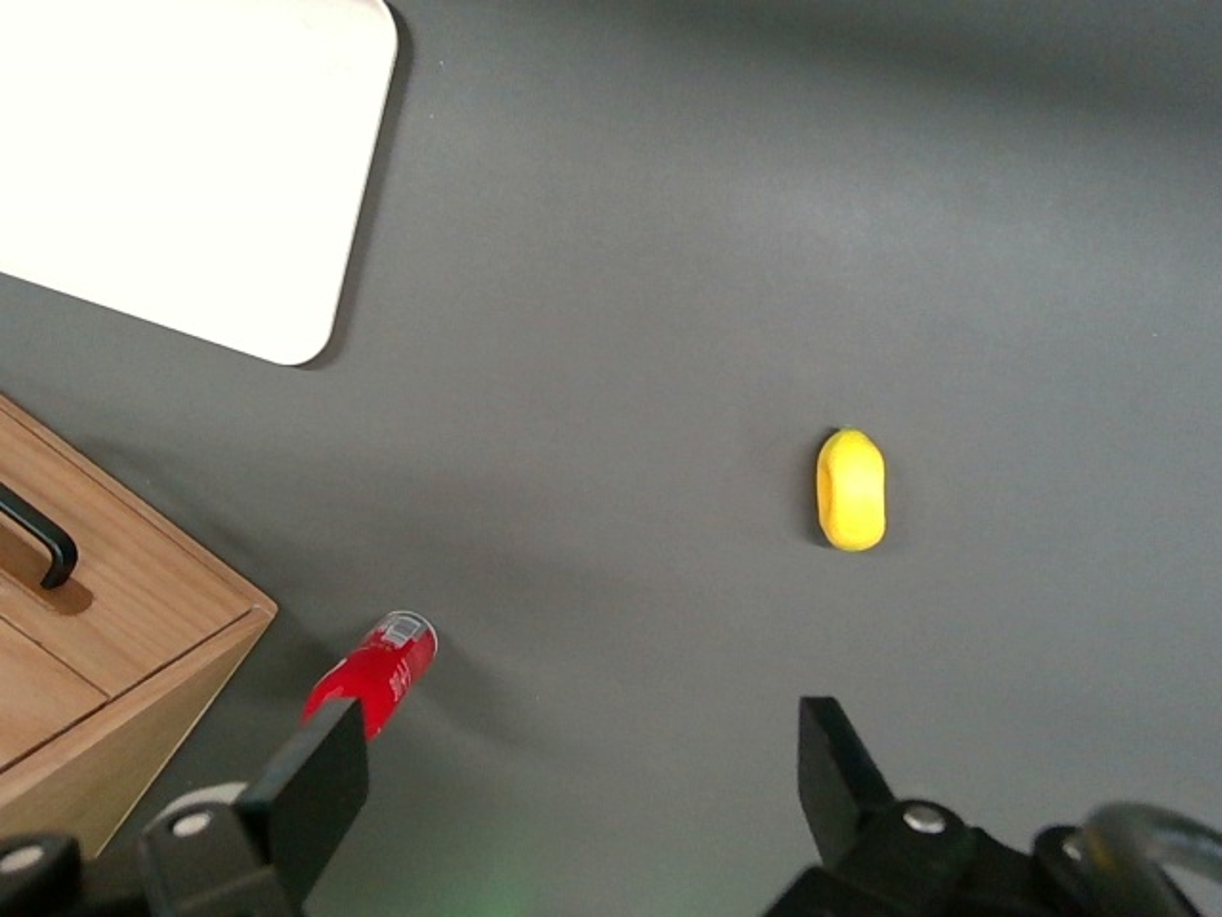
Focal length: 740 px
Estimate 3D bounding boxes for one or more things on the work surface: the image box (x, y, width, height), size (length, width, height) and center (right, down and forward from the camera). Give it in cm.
1. yellow object: [815, 428, 71, 124], [7.8, 4.1, 5.4], [16.3, 1.9, 51.1] cm

